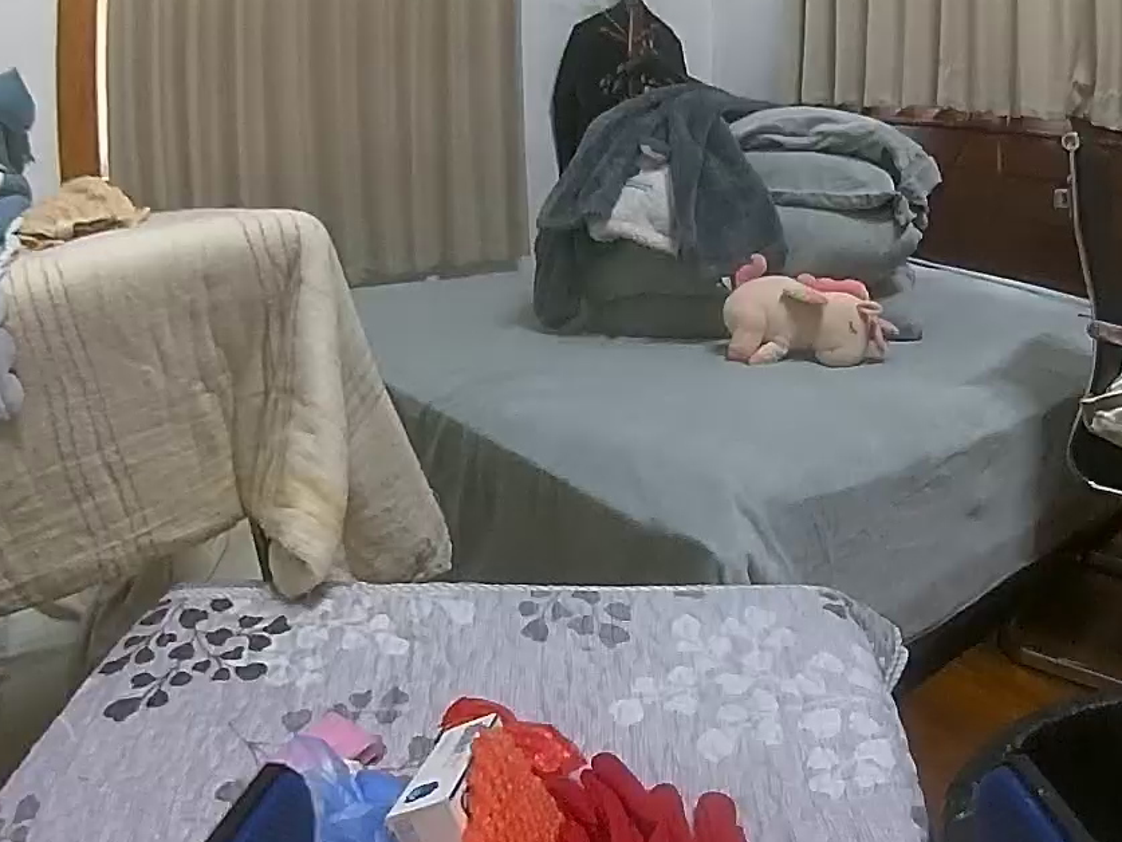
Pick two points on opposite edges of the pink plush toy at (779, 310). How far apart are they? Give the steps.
Actual span ~ 28.0 cm
Edges: (724, 309), (879, 312)
Span in pixels = sqrt((879 - 724)**2 + (312 - 309)**2) = 155 px
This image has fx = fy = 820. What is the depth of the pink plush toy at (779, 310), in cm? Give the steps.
Distance from the camera = focal length * actual span / span in pixels = 820 * 28.0 / 155 = 148.1 cm
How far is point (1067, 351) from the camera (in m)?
1.561
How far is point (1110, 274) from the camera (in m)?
1.159
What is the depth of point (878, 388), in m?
1.294
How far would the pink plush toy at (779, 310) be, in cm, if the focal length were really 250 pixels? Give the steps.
Distance from the camera = focal length * actual span / span in pixels = 250 * 28.0 / 155 = 45.2 cm
